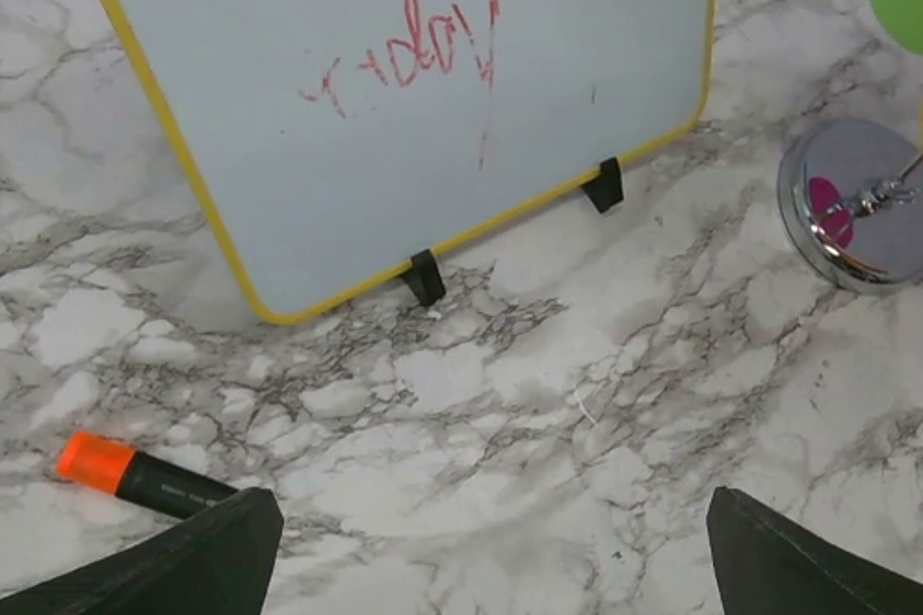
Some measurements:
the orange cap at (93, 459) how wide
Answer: Looks like 32 mm.
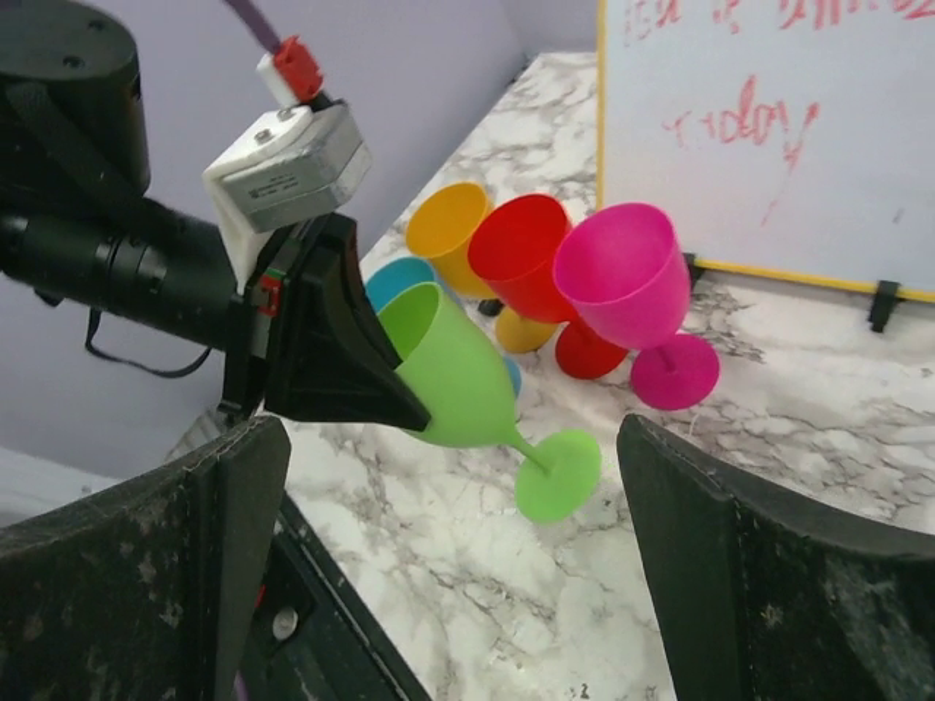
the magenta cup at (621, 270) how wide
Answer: Looks like 69 mm.
